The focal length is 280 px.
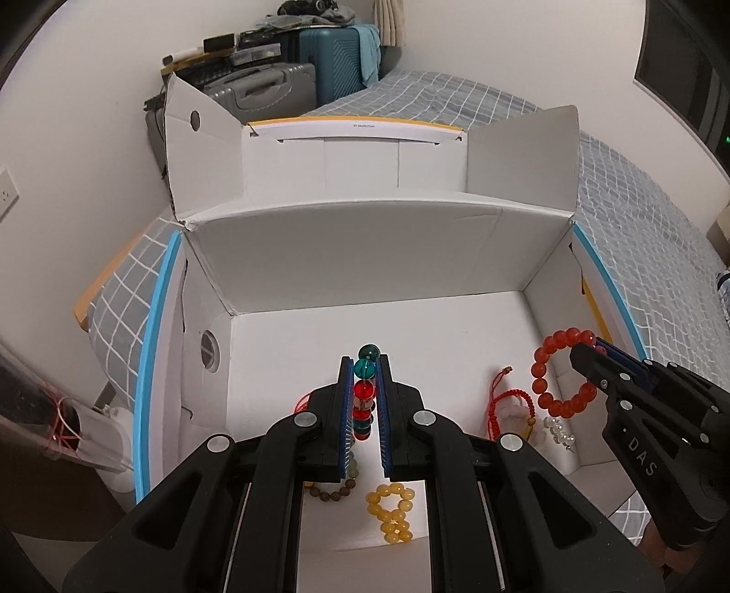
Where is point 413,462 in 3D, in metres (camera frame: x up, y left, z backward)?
(-0.042, -0.013, -0.062)

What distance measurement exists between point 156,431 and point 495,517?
0.145 meters

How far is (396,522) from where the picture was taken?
16.8cm

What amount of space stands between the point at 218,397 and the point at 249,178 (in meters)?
0.297

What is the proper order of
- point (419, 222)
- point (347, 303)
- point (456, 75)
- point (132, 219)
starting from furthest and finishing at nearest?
1. point (456, 75)
2. point (132, 219)
3. point (347, 303)
4. point (419, 222)

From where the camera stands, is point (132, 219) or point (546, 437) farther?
point (132, 219)

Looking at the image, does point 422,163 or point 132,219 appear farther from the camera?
point 132,219

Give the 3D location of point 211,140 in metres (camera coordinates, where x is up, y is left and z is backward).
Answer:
(0.155, 0.148, -0.212)

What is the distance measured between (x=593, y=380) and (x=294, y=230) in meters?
0.213

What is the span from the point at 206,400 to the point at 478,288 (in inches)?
10.95

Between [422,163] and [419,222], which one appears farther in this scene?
[422,163]

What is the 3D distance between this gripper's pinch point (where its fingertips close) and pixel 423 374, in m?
0.127

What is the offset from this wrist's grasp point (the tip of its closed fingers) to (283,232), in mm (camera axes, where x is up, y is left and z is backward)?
(82, 55, -55)

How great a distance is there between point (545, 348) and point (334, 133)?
14.37 inches

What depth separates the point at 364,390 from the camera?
110 mm

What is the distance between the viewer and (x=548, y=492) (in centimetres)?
4.2

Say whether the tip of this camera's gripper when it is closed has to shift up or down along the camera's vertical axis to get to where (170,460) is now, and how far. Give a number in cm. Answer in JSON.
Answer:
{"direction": "down", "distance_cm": 5.0}

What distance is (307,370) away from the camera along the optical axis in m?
0.235

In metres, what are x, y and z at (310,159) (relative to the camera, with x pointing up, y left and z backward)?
(0.198, 0.074, -0.356)

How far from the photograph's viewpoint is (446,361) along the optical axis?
0.817ft

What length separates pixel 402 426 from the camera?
0.075 meters

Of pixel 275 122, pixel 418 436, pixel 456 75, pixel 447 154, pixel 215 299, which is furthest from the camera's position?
pixel 456 75

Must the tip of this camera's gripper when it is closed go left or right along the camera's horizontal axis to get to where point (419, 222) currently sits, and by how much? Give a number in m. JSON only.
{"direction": "right", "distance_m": 0.041}

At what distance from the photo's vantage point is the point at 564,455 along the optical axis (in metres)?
0.194

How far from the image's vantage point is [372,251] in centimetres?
21.5

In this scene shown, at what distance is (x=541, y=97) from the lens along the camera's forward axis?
2.347ft

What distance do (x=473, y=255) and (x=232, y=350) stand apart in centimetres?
23.6
